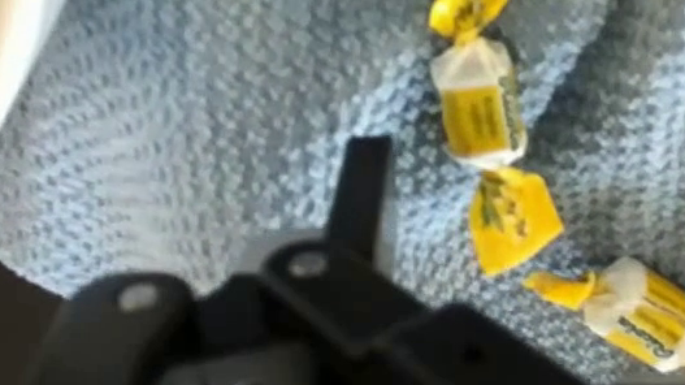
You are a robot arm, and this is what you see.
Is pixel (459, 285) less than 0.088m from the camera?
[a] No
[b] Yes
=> a
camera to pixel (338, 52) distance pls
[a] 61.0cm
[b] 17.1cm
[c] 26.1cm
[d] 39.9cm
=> b
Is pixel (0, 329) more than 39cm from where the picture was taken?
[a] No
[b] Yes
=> a
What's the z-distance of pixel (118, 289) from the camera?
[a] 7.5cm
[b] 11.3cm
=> b
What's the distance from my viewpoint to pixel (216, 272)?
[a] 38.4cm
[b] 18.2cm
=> b
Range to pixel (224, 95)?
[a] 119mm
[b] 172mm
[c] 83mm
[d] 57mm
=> b
